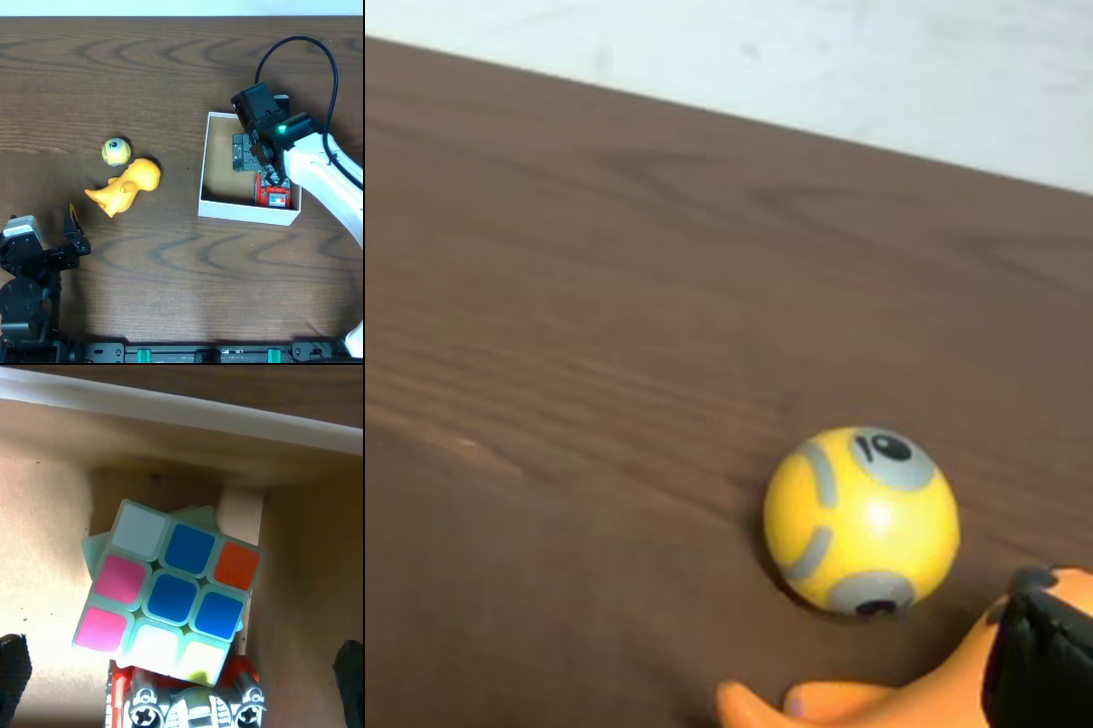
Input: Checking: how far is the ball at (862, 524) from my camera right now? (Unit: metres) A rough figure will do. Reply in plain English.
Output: The camera depth at the ball at (862, 524) is 0.29 meters.
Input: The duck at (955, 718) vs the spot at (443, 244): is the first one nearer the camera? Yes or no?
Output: Yes.
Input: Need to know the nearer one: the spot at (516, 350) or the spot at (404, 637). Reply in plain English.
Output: From the camera's viewpoint, the closer of the spot at (516, 350) and the spot at (404, 637) is the spot at (404, 637).
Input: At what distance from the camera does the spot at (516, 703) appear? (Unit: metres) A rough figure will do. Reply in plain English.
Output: The depth of the spot at (516, 703) is 0.26 meters.
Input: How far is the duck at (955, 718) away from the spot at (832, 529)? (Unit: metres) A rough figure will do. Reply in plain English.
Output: The direct distance between the duck at (955, 718) and the spot at (832, 529) works out to 0.07 meters.
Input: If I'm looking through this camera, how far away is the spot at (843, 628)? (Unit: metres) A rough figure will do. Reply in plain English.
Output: The spot at (843, 628) is at a depth of 0.32 meters.
